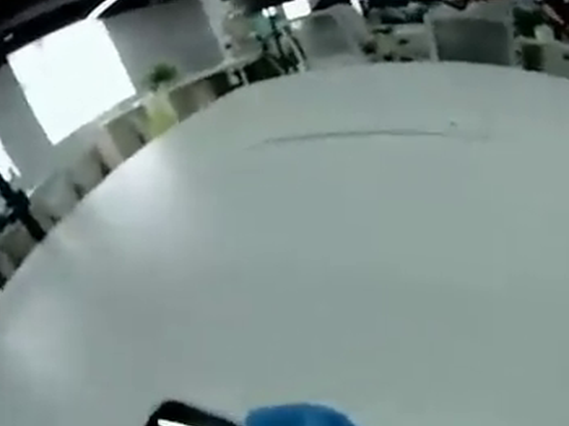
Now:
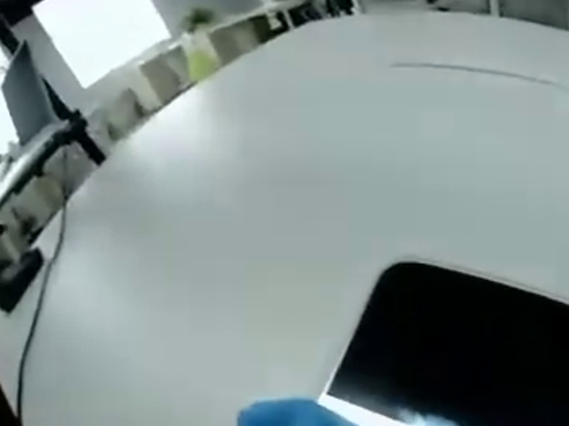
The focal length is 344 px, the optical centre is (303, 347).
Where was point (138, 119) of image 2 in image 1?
[103, 179]
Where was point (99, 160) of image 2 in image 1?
[40, 238]
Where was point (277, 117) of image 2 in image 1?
[151, 218]
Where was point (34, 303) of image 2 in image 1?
out of view
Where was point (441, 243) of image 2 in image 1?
[215, 372]
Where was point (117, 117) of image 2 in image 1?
[83, 177]
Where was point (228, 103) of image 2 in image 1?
[129, 195]
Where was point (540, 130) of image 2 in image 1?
[392, 199]
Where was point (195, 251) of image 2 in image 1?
[58, 370]
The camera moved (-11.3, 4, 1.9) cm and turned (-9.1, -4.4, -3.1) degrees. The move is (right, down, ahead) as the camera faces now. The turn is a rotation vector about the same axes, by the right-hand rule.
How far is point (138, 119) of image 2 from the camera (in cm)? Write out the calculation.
In image 1: (103, 179)
Lens distortion: too large to triangulate
Depth: about 364.7 cm
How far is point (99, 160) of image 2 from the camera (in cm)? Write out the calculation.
In image 1: (40, 238)
Lens distortion: too large to triangulate
Depth: about 67.3 cm
